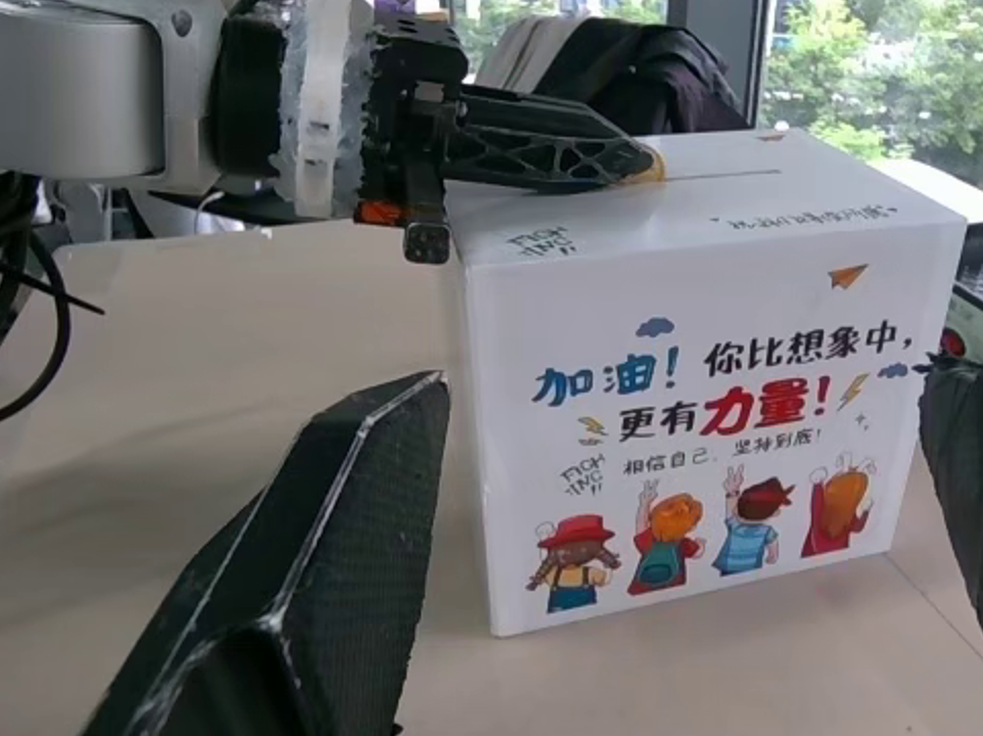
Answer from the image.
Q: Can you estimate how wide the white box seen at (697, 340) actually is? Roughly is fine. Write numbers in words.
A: one hundred fifty-three millimetres
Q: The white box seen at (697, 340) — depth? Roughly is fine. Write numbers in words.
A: two hundred fifty-two millimetres
